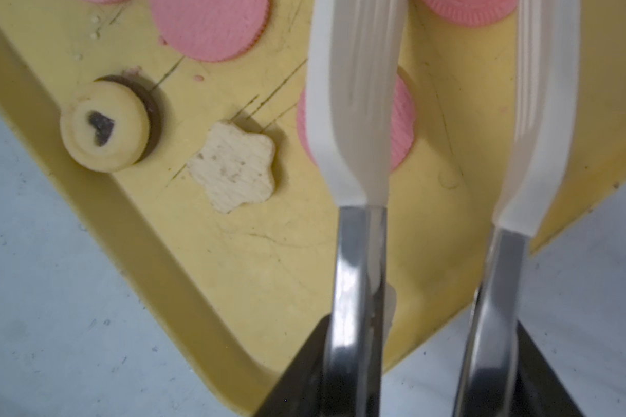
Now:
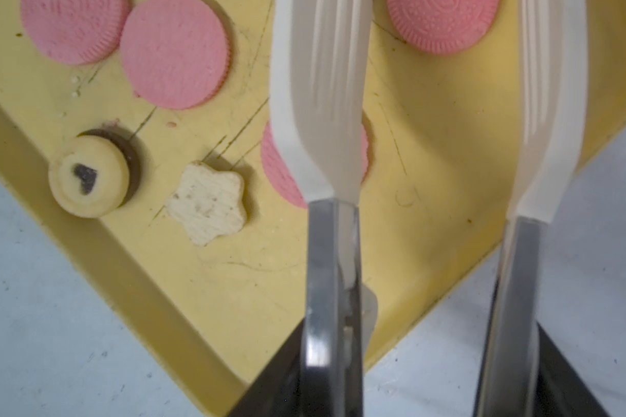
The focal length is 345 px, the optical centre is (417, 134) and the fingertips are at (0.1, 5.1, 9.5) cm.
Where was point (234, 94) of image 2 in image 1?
[270, 51]
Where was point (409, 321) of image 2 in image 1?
[447, 312]
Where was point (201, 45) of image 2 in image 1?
out of view
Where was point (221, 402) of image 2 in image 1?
[236, 386]
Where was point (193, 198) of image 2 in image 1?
[219, 160]
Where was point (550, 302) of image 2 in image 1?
[593, 304]
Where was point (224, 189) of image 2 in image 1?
[253, 152]
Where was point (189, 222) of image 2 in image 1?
[212, 186]
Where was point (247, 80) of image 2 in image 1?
[286, 36]
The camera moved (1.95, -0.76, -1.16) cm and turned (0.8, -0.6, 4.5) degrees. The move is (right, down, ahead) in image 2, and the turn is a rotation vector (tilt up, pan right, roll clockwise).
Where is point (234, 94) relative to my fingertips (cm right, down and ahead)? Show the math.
Same point in image 1: (270, 51)
Lens distortion: small
Without the rotation = (270, 51) rotated by (-0.8, 0.6, -4.5) degrees = (269, 68)
Disparity in x = 269 − 234 = 35 px
Pixels from centre = 269 − 417 = -148 px
Depth = (focal length × move right − pixels from centre × move ahead) / disparity = (345 × 1.95 − (-148) × (-1.16)) / 35 = (672.75 − 171.68) / 35 = 501.07 / 35 = 14.3 cm
Right of the camera ≈ -7.6 cm
Down from the camera ≈ -1.5 cm
From the fingertips = (right, down, depth) − fingertips = (-7.6, -1.5, 14.3) − (0.1, 5.1, 9.5) = (-7.7, -6.6, 4.8) cm
Would the fingertips close on that exact spot? no
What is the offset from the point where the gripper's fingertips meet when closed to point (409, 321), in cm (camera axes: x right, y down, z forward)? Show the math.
Same point in image 1: (447, 312)
Lens distortion: small
Without the rotation = (447, 312) rotated by (-0.8, 0.6, -4.5) degrees = (465, 315)
Disparity in x = 465 − 409 = 56 px
Pixels from centre = 465 − 417 = 48 px
Depth = (focal length × move right − pixels from centre × move ahead) / disparity = (345 × 1.95 − 48 × (-1.16)) / 56 = (672.75 − (-55.68)) / 56 = 728.43 / 56 = 13.0 cm
Right of the camera ≈ -0.3 cm
Down from the camera ≈ 6.6 cm
From the fingertips = (right, down, depth) − fingertips = (-0.3, 6.6, 13.0) − (0.1, 5.1, 9.5) = (-0.4, 1.5, 3.5) cm
Would the fingertips close on that exact spot? no
